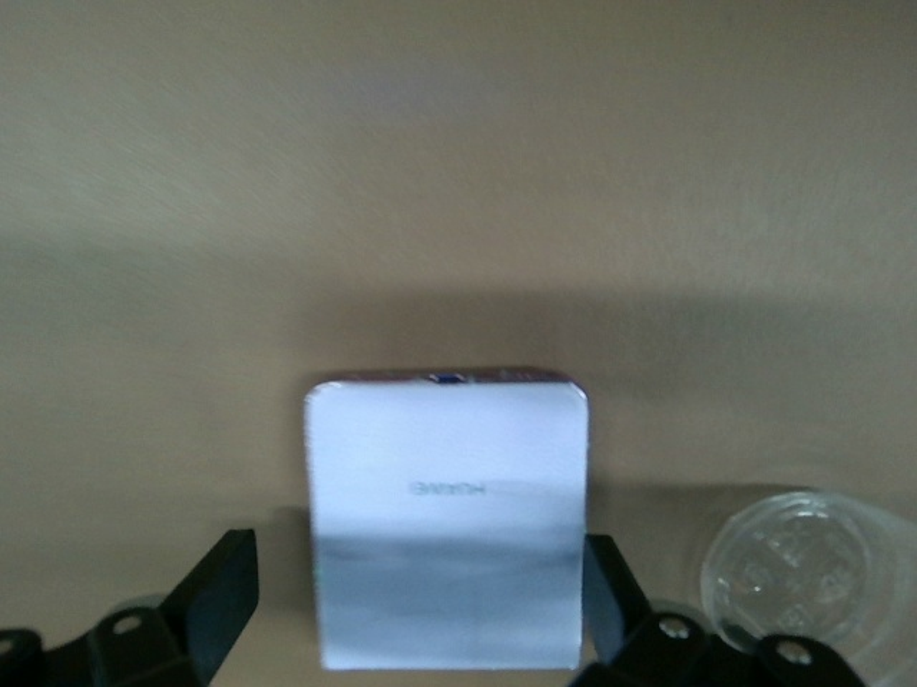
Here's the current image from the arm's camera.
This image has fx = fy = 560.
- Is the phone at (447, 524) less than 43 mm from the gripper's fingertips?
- Yes.
